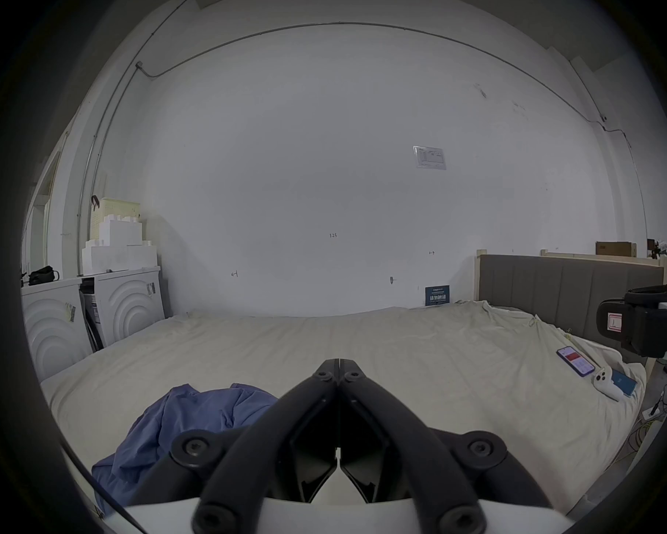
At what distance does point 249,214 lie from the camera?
1.211m

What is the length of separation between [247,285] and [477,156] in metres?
1.842

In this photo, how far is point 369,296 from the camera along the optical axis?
48.04 inches

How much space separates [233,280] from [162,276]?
68.0 cm

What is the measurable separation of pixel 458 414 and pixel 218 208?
153.3 centimetres

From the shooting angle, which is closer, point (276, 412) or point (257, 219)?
point (276, 412)

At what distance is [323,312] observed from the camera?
123.2 cm

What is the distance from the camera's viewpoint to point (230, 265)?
4.051 ft

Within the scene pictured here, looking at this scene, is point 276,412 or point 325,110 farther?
point 325,110

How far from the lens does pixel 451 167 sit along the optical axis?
1.152 metres

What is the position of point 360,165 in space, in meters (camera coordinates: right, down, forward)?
(0.164, -0.621, 1.172)

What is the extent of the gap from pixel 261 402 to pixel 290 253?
3.035ft

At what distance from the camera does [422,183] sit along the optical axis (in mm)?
1168

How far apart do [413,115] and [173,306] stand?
2.229 metres

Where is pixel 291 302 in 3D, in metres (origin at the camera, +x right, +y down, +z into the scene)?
(-0.256, 0.218, 1.235)

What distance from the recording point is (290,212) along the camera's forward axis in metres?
1.204

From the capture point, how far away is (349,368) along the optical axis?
0.315 feet

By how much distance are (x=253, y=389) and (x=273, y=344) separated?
0.326 metres

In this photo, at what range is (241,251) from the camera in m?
1.227

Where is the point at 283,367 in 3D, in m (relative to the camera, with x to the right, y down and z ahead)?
(-0.159, 0.312, 0.587)
